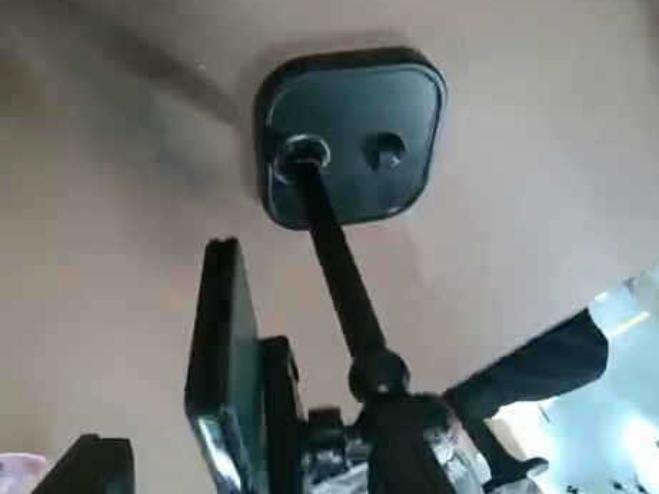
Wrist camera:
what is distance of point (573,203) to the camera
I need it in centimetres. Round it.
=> The camera is 50 centimetres from point (573,203).
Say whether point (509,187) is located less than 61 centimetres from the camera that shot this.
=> Yes
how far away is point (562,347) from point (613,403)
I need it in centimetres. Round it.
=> Around 265 centimetres.
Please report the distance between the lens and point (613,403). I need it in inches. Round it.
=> I'd say 133 inches.
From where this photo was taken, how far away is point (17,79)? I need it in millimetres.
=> I'd estimate 288 millimetres.
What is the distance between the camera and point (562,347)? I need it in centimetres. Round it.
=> About 113 centimetres from the camera.
